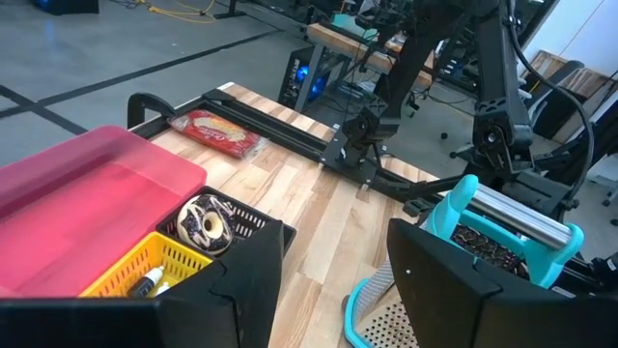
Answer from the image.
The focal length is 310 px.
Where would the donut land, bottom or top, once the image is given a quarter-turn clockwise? top
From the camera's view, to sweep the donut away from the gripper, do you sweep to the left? yes
